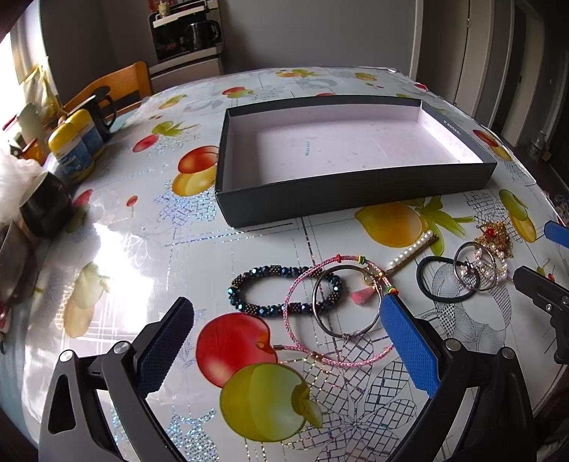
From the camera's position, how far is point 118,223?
208 millimetres

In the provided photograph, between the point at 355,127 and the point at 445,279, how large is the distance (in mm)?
222

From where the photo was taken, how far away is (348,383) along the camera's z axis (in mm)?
110

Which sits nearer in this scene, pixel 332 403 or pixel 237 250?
pixel 332 403

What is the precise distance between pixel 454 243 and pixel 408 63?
68.39 inches

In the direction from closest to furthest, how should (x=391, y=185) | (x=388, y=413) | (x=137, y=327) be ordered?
(x=388, y=413)
(x=137, y=327)
(x=391, y=185)

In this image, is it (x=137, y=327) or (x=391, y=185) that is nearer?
(x=137, y=327)

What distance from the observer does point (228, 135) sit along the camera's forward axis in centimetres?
24.9

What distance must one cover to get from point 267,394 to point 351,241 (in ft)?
0.41

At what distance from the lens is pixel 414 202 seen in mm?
193

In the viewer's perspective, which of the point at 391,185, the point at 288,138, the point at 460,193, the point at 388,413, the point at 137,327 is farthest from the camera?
the point at 288,138

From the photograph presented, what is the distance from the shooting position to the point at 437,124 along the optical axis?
0.25 metres

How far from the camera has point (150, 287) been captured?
6.25 inches

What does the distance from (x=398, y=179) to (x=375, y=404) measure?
0.17m

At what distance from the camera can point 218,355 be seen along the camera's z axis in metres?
0.13

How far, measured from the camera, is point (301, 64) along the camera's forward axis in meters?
1.17

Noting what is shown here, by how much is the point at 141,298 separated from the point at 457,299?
243mm

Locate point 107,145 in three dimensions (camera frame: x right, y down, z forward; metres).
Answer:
(-0.378, -0.184, 0.357)

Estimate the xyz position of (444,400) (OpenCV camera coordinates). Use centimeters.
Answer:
(4.4, 4.7, 3.8)

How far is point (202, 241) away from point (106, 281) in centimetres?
10.7

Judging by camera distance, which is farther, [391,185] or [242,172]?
[242,172]

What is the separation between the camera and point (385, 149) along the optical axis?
0.24m

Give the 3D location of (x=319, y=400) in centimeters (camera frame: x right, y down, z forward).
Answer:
(2.0, 9.7, 10.5)
